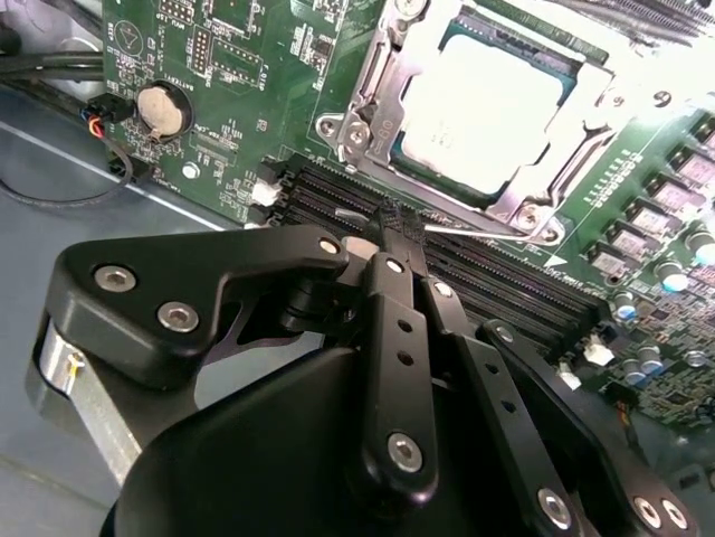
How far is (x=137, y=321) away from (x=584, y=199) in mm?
150

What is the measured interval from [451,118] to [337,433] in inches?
4.44

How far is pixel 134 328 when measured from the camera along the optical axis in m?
0.066

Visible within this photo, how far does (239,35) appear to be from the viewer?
0.157 m

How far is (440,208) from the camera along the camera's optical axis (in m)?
0.174

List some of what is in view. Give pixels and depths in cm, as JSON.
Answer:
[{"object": "cpu cover", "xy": [374, 118], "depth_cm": 15.4}]

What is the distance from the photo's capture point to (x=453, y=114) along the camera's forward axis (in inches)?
5.74

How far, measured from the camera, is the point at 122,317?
0.217 feet

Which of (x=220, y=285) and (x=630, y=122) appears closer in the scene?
(x=220, y=285)

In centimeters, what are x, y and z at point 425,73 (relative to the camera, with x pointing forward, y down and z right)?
(14.1, -6.2, 2.2)

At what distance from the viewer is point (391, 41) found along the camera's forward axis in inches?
5.55

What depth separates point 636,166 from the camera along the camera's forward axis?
0.481 ft

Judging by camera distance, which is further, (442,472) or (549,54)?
(549,54)

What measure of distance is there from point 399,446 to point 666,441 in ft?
0.670

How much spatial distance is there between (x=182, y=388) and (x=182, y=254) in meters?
0.026

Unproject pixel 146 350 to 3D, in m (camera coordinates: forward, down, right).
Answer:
(0.066, 0.013, -0.031)

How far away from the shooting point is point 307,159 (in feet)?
0.584

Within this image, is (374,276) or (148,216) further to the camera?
(148,216)
